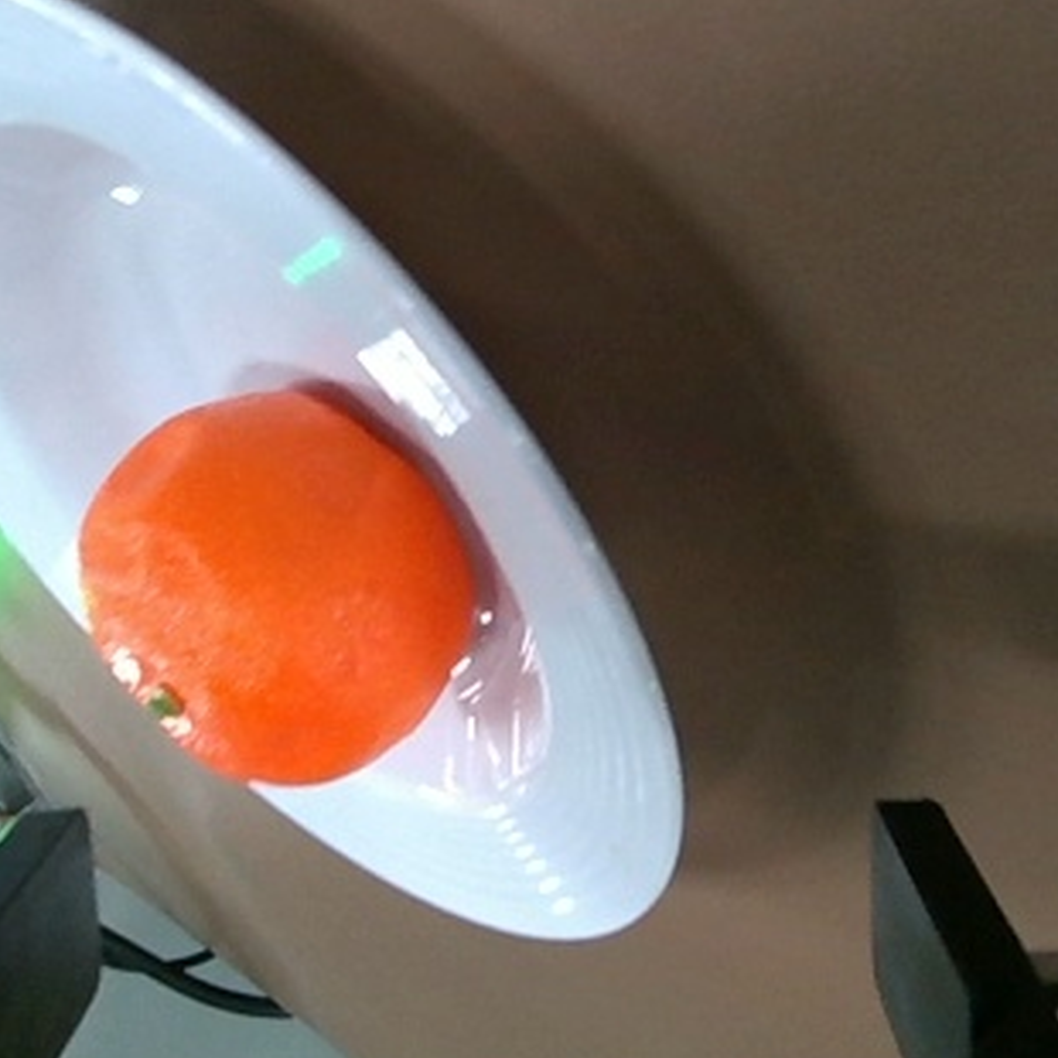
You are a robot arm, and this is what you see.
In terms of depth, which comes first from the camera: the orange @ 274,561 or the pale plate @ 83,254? The orange is nearer the lens.
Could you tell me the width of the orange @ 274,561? 7.0 centimeters or so.
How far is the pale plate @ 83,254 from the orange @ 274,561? The distance is about 8.4 centimeters.
